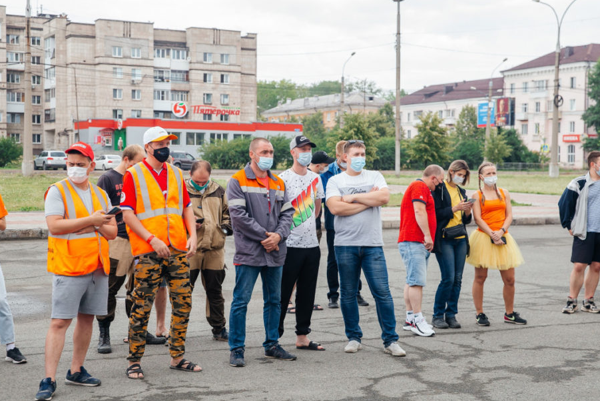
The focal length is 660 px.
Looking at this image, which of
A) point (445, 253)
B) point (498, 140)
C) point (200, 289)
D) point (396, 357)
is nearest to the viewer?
point (396, 357)

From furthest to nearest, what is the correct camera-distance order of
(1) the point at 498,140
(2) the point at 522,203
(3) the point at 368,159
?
1. (1) the point at 498,140
2. (3) the point at 368,159
3. (2) the point at 522,203

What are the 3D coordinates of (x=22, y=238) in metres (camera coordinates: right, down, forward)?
(-6.29, 0.86, 15.01)

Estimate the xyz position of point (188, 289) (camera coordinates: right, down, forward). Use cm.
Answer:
(-97, 77, 574)

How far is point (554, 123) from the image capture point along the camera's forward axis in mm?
45897

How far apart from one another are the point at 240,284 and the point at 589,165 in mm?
5013

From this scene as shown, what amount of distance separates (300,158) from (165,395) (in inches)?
105

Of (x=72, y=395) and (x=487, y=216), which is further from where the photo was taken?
(x=487, y=216)

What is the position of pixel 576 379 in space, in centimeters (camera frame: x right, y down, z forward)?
(230, 149, 551)

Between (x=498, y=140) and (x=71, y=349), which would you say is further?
(x=498, y=140)

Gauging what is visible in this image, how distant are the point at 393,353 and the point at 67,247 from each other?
313 centimetres

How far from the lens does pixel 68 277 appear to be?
16.8ft

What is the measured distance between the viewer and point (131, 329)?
562 cm

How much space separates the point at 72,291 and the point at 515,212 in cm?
1867

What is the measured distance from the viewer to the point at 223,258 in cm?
684

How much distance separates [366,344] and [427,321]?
4.57ft

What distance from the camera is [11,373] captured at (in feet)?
18.5

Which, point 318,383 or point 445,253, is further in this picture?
point 445,253

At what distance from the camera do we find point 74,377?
5.33 metres

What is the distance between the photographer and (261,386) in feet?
17.5

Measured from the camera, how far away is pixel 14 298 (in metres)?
9.07

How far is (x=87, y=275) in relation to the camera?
5205mm

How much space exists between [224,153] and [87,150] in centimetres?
5681
